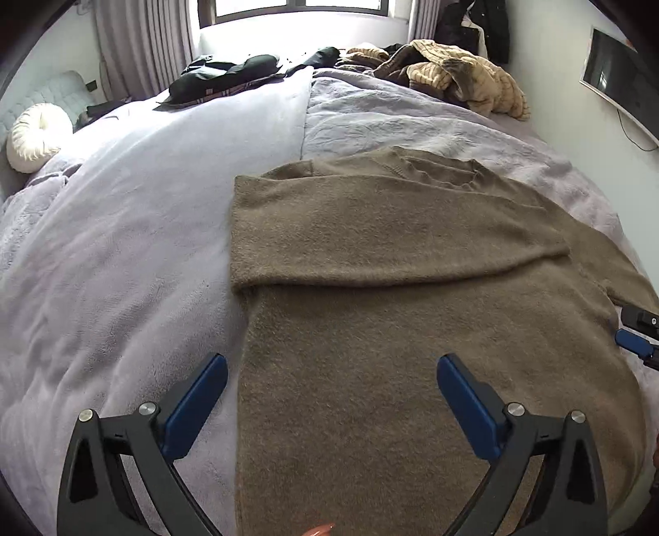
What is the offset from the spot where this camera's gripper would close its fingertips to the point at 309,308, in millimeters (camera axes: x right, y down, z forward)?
(-14, -16, 47)

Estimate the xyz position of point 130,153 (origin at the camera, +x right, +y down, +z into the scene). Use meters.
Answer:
(-0.349, -0.223, 0.298)

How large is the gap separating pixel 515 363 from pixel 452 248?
12.0 centimetres

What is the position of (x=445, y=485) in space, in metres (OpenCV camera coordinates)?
(0.071, 0.127, 0.109)

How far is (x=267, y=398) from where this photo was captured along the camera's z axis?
0.140 meters

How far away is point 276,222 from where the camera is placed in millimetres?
221

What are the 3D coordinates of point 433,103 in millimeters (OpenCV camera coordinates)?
(224, -387, 426)

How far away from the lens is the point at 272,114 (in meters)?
0.392

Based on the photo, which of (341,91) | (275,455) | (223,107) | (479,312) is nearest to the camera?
(275,455)

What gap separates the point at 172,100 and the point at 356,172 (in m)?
0.665

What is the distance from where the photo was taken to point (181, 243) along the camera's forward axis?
0.705 ft

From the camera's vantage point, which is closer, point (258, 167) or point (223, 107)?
point (258, 167)

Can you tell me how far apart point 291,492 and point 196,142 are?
1.437ft

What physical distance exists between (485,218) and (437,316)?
15.6 cm

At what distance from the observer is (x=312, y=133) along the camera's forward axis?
0.343 metres

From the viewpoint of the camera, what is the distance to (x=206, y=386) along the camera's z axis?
88 mm

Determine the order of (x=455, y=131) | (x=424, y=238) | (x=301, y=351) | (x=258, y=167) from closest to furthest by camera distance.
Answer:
(x=301, y=351) → (x=424, y=238) → (x=258, y=167) → (x=455, y=131)

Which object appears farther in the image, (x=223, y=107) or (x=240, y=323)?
(x=223, y=107)

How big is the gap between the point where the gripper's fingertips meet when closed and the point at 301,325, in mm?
45

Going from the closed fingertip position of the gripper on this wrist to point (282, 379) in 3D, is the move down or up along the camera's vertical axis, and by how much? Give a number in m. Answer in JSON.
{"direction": "down", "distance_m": 0.027}

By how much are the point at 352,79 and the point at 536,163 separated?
494 mm

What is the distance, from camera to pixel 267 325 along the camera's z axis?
0.545ft

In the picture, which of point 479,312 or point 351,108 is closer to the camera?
point 479,312

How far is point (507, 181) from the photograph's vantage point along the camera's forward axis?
0.948 feet

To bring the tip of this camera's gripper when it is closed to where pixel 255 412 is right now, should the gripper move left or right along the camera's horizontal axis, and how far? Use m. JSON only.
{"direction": "left", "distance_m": 0.044}

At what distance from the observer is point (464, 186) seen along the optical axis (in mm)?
282
